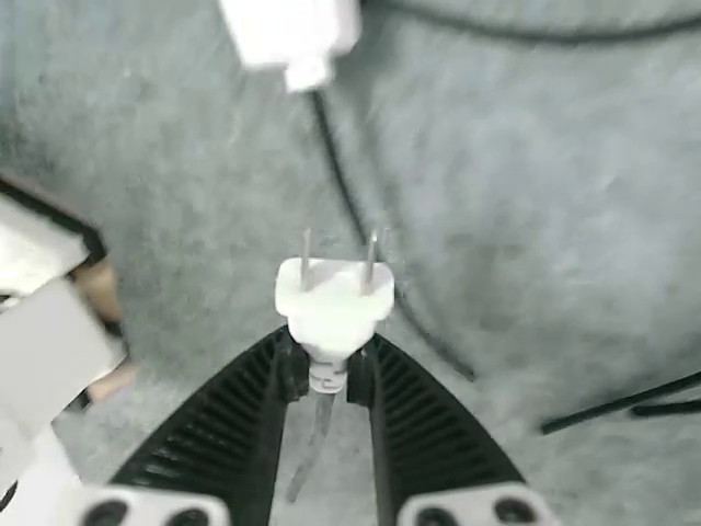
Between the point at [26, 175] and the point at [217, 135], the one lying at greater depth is the point at [26, 175].
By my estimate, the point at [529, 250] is 6.3 inches from the camera.
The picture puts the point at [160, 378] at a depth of 9.6 inches.
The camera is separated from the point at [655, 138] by 5.3 inches.
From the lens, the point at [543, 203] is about 5.9 inches away.
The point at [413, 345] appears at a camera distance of 7.6 inches.
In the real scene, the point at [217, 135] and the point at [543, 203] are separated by 4.3 inches, point to point.
